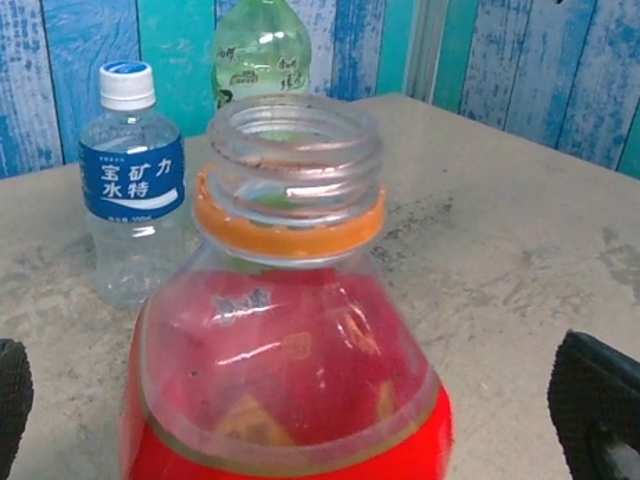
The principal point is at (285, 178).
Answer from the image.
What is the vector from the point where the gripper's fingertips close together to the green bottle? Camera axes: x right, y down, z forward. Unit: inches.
(-0.6, -4.7, 9.7)
